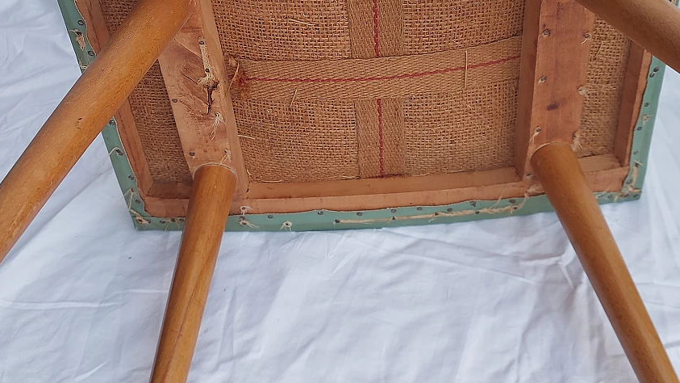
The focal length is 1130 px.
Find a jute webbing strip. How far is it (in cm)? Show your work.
Location: (378, 74)
Opposite edges: (235, 86), (519, 64)
Size in pixels = √((519 - 235)² + (86 - 64)²) = 285 px
Actual size ≈ 20.5 cm
Distance = focal length × actual size / size in pixels = 1130 × 20.5 / 285 = 81.3 cm
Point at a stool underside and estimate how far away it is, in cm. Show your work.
Location: (372, 61)
Opposite edges: (83, 41), (640, 52)
Size in pixels = √((640 - 83)² + (52 - 41)²) = 557 px
Actual size ≈ 40.1 cm
Distance = focal length × actual size / size in pixels = 1130 × 40.1 / 557 = 81.4 cm
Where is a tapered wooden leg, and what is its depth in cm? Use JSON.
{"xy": [29, 183], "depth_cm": 60.8}
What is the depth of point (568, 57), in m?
0.799
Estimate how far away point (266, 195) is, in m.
0.882
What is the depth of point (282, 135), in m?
0.853
